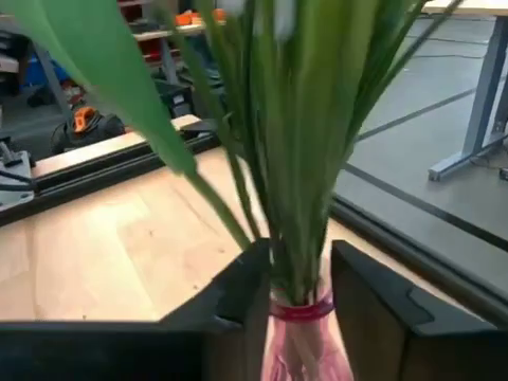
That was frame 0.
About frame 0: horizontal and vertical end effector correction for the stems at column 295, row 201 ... 3 mm to the left / 20 mm up
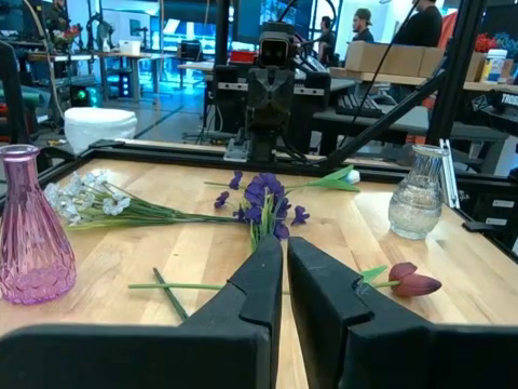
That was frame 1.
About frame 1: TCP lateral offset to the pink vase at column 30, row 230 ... 214 mm to the left
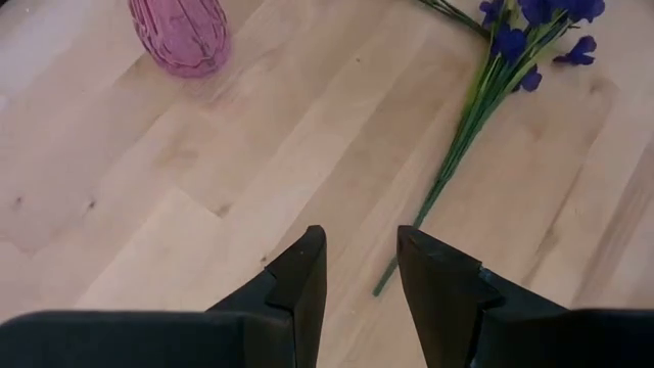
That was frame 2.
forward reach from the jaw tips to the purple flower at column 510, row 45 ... 205 mm
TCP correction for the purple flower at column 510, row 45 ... 141 mm to the right / 74 mm up
